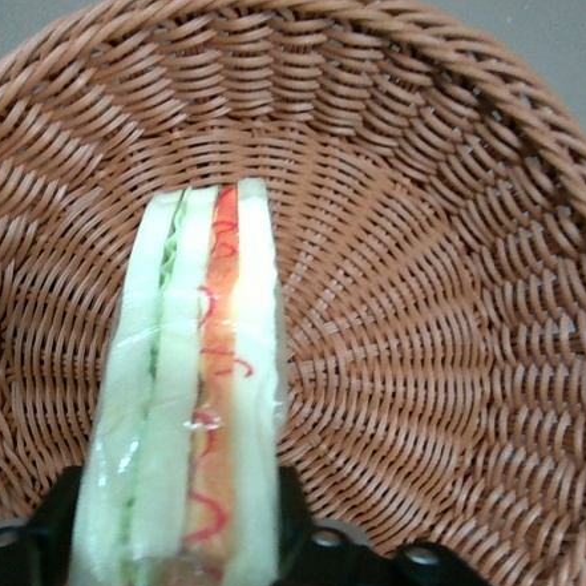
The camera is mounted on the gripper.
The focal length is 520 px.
For horizontal centring in the photo, must the basket at pixel <429, 263> travel left or right?
left
The spot occupied by the sandwich at pixel <193, 358> is where the basket at pixel <429, 263> needs to end up; what move in the camera's left/right, up/down and forward/back directions gets it there? (Unit: centimeters) Use signs: + is right and up and forward.
(-9.8, -3.6, -7.0)
